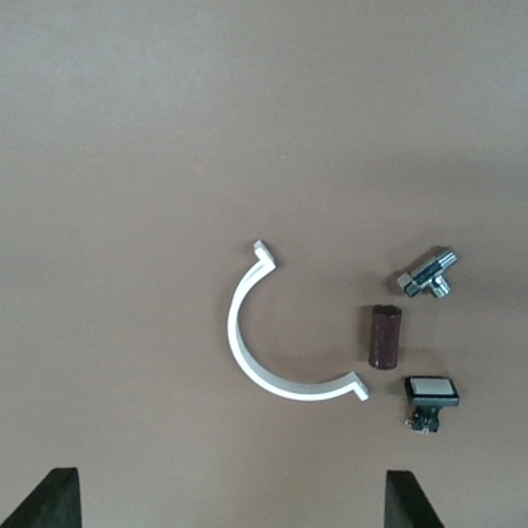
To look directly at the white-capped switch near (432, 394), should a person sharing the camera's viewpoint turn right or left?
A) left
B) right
B
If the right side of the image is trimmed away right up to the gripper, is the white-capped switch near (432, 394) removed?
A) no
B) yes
B
